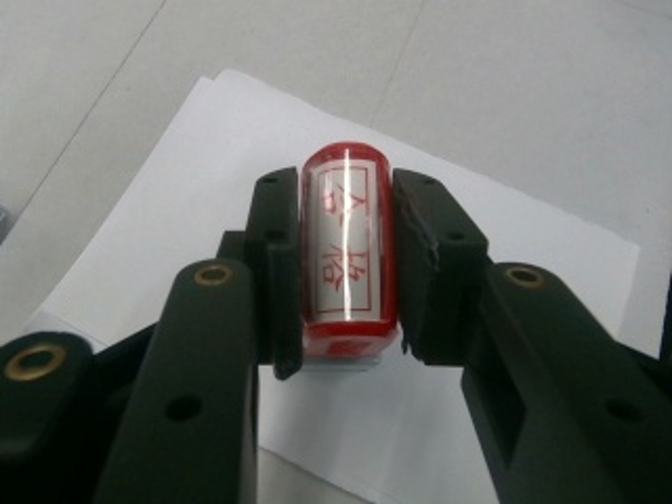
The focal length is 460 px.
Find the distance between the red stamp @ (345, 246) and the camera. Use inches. around 3.9 inches
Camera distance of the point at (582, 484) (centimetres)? around 5.2 centimetres
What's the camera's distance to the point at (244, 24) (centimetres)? around 17.0 centimetres
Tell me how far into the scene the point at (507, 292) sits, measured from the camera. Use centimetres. around 7.7 centimetres
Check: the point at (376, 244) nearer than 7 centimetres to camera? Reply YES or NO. NO
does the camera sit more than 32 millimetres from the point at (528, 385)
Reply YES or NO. YES
